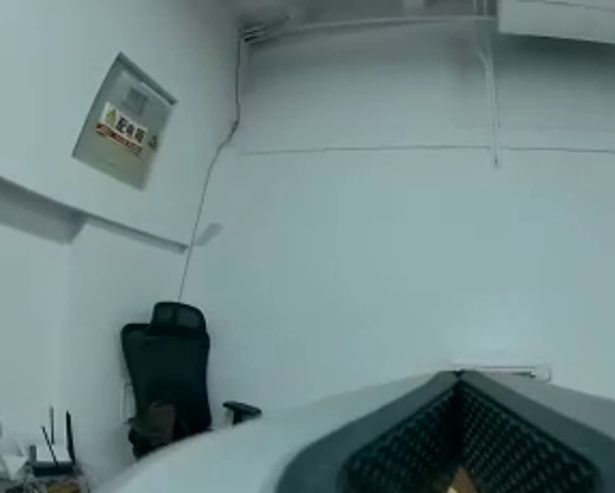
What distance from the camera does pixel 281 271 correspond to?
191.6 centimetres

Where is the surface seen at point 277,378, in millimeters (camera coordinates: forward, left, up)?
(1811, 189, -710)

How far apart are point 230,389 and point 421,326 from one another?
3.831ft

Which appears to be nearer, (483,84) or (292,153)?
(483,84)

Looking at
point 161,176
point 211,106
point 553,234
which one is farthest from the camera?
point 211,106

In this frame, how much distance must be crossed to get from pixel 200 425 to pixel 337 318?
100.9 cm

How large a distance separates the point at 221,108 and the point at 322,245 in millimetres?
1220

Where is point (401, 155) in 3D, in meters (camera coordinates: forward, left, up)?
(1.728, -0.505, 0.516)

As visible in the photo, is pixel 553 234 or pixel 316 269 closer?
pixel 553 234

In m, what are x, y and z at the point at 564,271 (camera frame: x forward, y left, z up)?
(1.218, -1.206, -0.150)

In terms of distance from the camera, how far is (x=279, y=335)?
6.067 feet

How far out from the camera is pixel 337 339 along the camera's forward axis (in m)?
1.692

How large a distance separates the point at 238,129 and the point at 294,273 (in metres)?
1.127

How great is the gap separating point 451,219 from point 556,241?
56.2 centimetres

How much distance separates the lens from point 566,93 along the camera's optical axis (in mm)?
1336

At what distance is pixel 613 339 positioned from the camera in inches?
41.14

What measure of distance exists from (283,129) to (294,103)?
0.652 ft

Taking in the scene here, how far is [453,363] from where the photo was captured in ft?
4.606

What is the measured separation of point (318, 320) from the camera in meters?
1.761

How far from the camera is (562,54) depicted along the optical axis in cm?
137.9

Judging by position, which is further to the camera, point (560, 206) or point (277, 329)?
point (277, 329)

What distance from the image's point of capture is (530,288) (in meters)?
1.289

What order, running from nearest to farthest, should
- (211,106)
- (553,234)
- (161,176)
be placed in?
(553,234), (161,176), (211,106)
